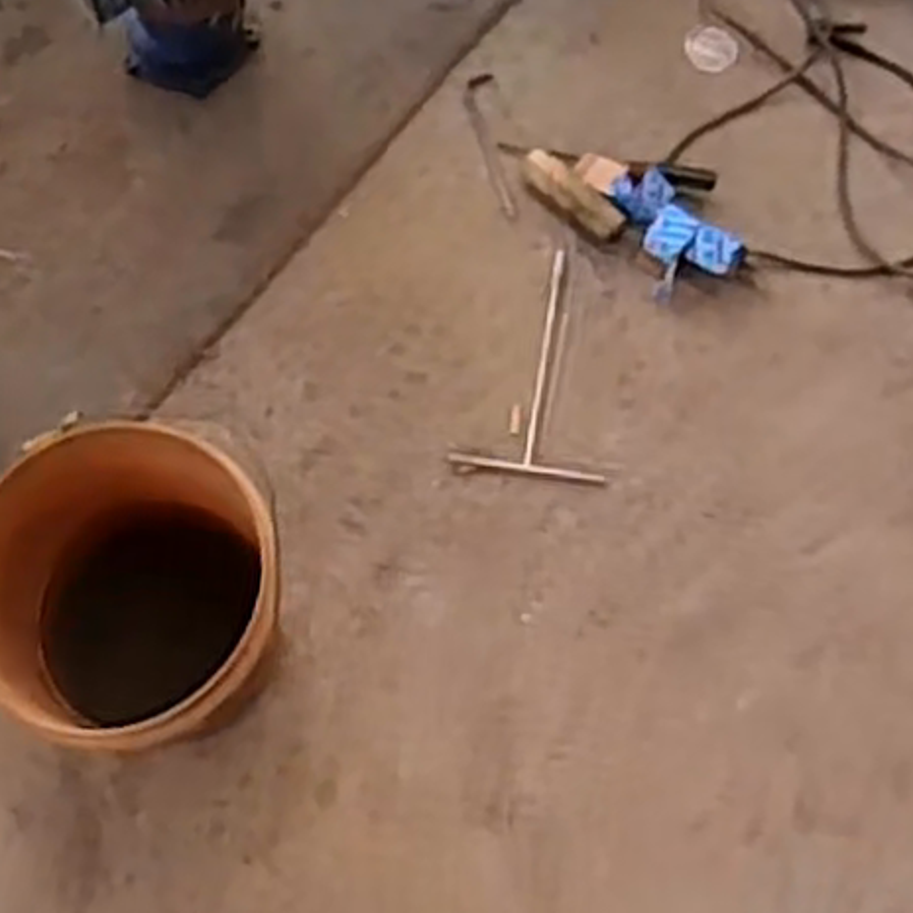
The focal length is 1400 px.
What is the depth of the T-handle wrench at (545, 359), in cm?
171.4
